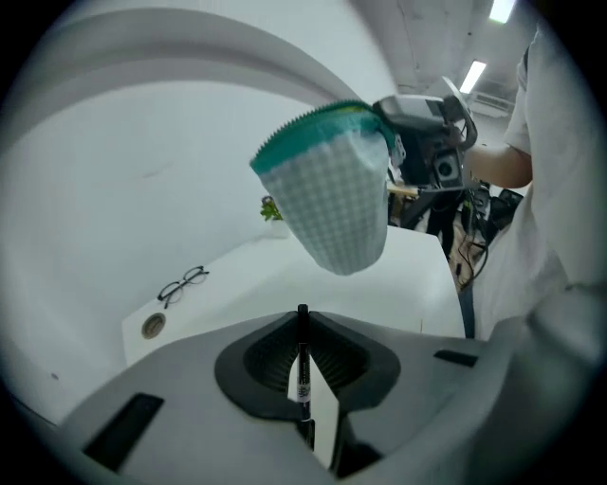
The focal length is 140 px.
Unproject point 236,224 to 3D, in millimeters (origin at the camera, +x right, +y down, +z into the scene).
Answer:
(-265, -74, 546)

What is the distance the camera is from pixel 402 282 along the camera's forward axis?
0.876ft

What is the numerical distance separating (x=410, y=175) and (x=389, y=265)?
23.1 cm

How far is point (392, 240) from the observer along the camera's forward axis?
0.41 meters

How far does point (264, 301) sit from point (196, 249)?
1.195 ft

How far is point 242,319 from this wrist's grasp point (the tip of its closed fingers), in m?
0.19

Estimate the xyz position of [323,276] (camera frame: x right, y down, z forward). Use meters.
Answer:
(0.048, 0.075, 0.312)

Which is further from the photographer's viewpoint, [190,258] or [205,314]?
[190,258]

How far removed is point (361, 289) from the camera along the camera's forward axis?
0.884 ft

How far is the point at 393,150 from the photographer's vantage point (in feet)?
0.40

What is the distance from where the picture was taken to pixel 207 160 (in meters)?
0.39

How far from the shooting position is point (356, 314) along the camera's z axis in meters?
0.22

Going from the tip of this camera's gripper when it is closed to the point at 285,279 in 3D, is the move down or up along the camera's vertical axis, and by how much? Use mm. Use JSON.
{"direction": "down", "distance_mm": 30}

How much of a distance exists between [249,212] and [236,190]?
4.20 inches

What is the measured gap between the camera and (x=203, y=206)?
43.0 centimetres

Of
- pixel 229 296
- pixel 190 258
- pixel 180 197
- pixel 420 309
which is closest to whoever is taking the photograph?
pixel 420 309

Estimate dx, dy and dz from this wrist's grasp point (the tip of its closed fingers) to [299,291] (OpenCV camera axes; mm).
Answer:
(-15, 46, 172)

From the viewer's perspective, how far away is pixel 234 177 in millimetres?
485

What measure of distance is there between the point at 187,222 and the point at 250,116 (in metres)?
0.47

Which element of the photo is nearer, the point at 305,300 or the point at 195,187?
the point at 305,300

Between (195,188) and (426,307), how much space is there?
68.1cm

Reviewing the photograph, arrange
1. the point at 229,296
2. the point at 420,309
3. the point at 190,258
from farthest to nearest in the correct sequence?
the point at 190,258, the point at 229,296, the point at 420,309

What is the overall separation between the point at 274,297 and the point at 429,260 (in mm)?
400

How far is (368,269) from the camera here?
314mm

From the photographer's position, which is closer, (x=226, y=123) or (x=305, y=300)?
(x=305, y=300)

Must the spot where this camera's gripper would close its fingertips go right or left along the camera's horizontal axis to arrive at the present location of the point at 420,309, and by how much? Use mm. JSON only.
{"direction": "right", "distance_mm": 209}

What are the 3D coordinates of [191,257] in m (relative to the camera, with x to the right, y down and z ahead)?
(-0.395, 0.053, 0.434)
